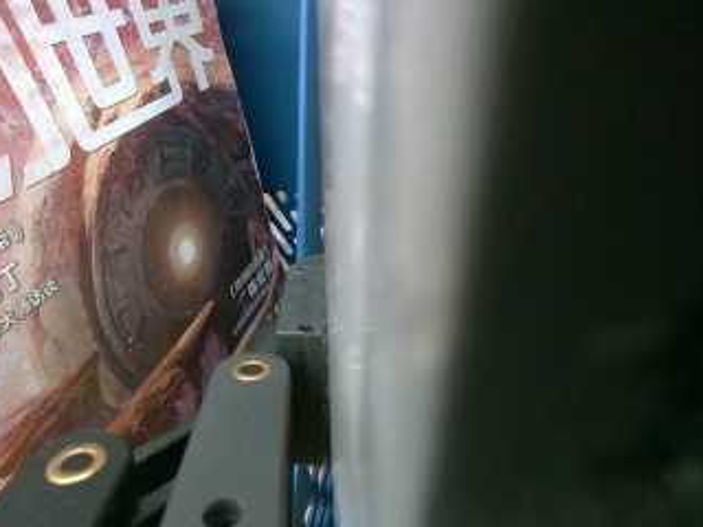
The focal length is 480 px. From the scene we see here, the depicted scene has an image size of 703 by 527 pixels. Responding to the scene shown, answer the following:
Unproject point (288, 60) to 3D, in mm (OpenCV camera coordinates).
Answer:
(-30, -98, 229)

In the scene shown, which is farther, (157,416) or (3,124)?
(157,416)

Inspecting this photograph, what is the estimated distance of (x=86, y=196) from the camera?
0.440 ft

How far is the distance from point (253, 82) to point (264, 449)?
0.210 metres

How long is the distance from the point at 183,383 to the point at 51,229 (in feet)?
0.261

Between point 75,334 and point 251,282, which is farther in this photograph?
point 251,282

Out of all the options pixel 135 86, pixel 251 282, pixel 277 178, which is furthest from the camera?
pixel 277 178

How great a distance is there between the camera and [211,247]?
19.4 cm

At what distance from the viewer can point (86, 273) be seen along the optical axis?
0.135 m

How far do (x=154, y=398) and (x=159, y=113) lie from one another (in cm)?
10.0

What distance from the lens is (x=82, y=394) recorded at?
0.134 meters

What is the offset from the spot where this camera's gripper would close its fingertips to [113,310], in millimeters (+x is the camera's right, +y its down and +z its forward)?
(-78, 8, 32)

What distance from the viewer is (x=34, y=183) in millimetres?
118

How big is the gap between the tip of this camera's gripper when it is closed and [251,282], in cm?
12.5

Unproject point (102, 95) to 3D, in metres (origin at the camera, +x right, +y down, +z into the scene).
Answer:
(-0.075, -0.051, 0.140)

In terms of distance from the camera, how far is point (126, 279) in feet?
0.491

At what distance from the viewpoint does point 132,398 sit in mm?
154

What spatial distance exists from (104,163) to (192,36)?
70 millimetres

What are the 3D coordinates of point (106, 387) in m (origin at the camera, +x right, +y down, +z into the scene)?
(-0.075, 0.038, 0.143)

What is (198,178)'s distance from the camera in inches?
7.26

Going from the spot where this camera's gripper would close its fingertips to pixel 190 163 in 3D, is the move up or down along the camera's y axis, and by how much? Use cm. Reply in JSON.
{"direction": "up", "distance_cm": 4.5}

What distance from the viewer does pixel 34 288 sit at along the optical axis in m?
0.119

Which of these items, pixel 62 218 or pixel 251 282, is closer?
pixel 62 218

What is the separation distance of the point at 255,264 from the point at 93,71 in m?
0.114

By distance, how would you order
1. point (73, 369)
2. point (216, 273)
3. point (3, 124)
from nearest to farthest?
point (3, 124) → point (73, 369) → point (216, 273)

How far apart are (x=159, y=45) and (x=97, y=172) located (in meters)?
0.056
